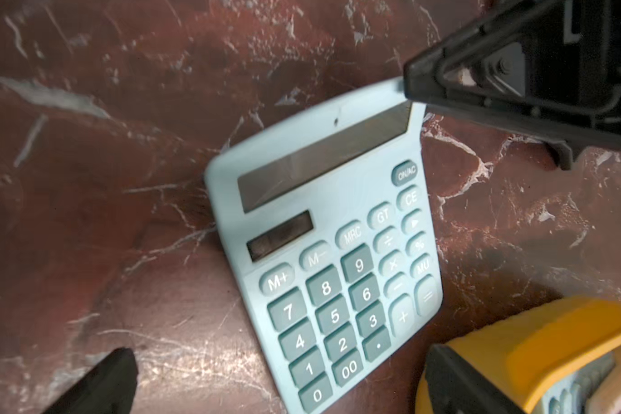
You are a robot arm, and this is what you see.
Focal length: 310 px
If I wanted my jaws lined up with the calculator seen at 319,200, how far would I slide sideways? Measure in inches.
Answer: 0.7 inches right, roughly.
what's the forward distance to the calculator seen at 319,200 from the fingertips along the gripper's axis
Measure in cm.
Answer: Still 6.2 centimeters.
